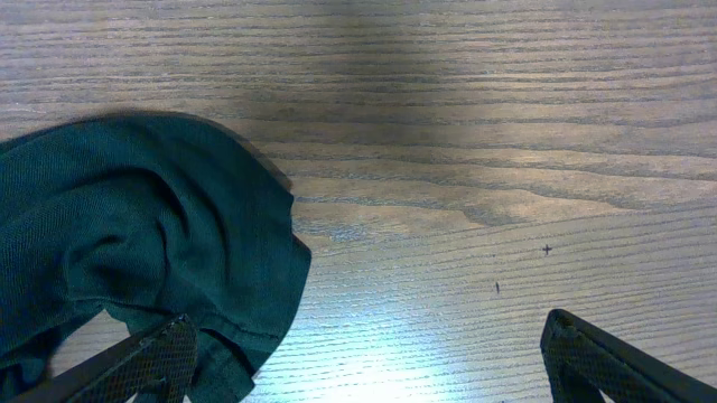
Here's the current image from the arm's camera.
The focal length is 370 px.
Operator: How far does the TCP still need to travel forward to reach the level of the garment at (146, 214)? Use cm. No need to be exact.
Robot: Looks like 8 centimetres.
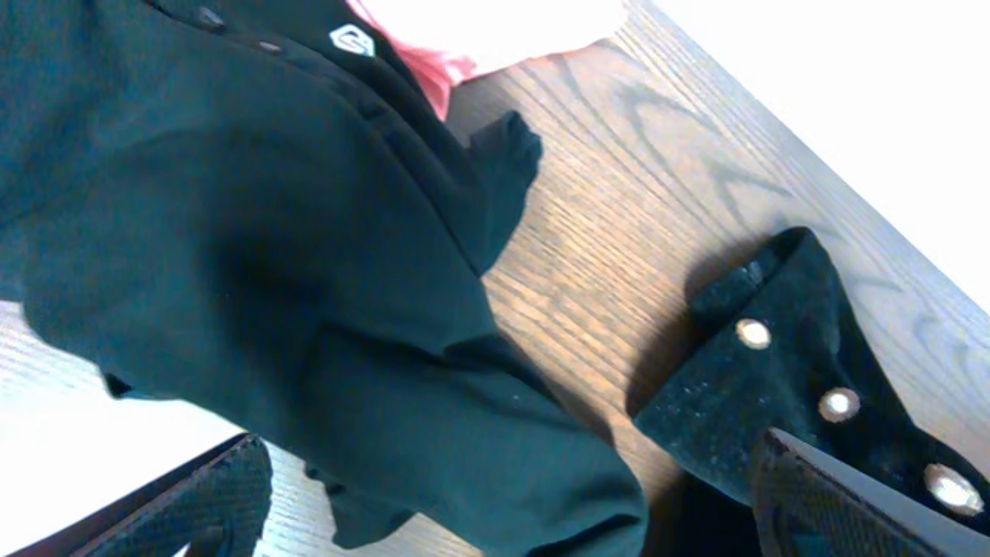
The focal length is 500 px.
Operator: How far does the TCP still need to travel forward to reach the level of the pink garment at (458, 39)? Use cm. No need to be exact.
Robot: Looks like 29 centimetres.
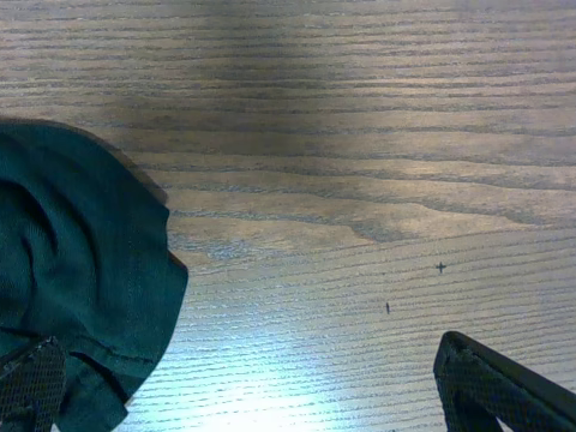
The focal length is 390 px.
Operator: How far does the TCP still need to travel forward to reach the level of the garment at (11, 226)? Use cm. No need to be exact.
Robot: Looks like 8 centimetres.
